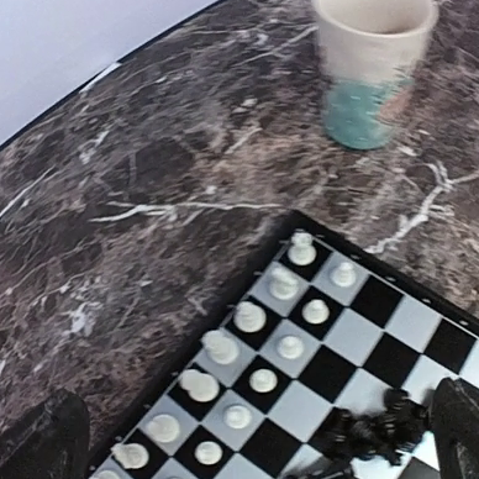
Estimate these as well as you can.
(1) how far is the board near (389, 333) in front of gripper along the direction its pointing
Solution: 14.8 centimeters
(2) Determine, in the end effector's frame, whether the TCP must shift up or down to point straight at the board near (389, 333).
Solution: Down
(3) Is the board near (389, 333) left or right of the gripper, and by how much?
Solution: Right by 9.3 centimeters
